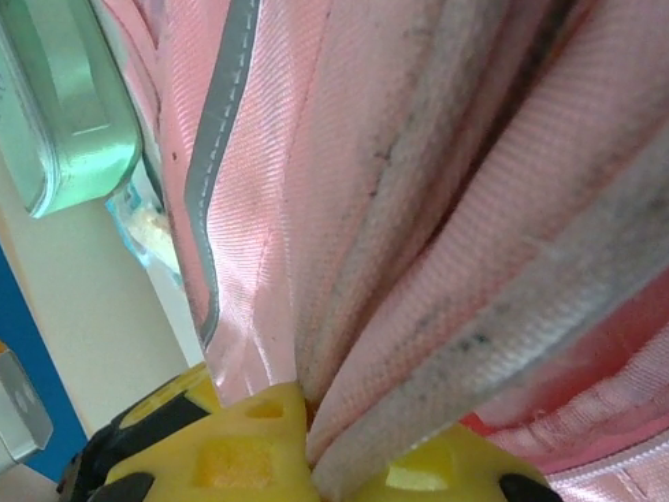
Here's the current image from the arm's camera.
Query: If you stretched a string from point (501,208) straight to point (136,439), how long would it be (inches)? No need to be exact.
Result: It comes to 8 in.
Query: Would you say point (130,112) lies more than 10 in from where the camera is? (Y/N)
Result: Y
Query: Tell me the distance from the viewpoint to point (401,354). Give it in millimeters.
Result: Approximately 67 mm.
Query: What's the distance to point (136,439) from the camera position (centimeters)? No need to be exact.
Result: Roughly 23 cm.
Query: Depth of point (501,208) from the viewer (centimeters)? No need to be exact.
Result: Somewhere near 6 cm.
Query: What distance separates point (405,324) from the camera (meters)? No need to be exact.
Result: About 0.07 m.
